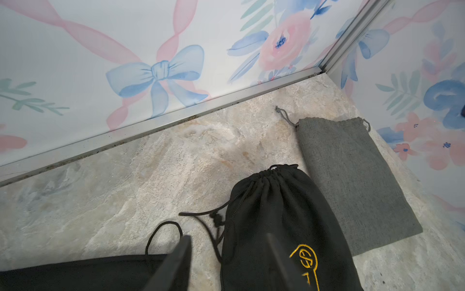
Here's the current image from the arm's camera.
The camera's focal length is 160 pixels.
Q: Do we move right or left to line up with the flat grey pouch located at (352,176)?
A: Right
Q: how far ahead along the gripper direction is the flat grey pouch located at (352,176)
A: 197 millimeters
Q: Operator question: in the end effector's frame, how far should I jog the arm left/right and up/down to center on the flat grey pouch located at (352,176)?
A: 241 millimeters to the right, then 100 millimeters down
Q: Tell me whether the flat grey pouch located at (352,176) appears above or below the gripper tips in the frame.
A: Above
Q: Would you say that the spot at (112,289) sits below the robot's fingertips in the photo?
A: Yes
